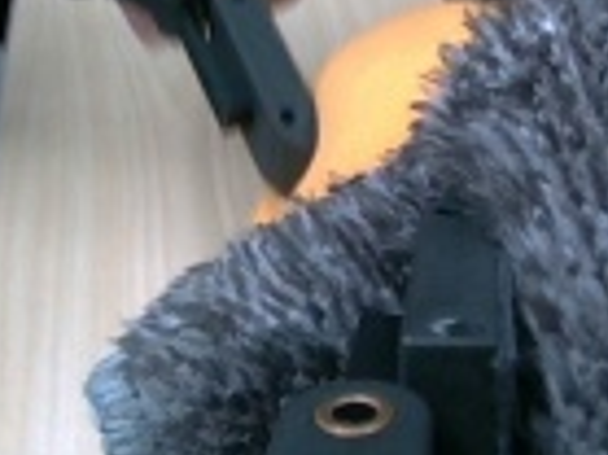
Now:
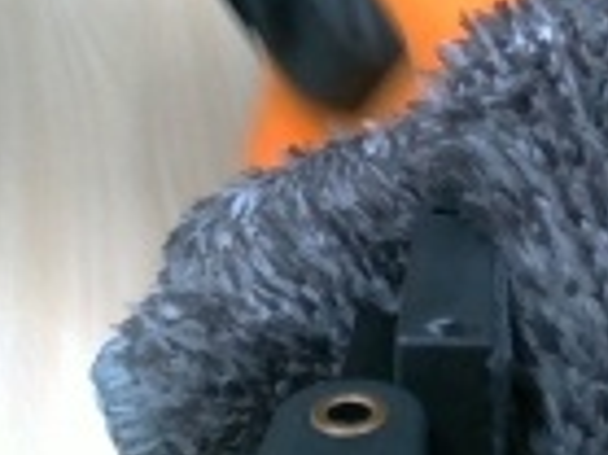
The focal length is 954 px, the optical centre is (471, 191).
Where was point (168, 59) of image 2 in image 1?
hidden
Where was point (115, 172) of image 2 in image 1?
[177, 191]
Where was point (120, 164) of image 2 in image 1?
[181, 183]
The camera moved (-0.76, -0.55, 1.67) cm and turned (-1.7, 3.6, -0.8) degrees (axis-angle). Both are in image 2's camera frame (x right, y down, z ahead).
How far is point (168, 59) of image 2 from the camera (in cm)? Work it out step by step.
In image 1: hidden, so can't triangulate
Depth: about 34.7 cm
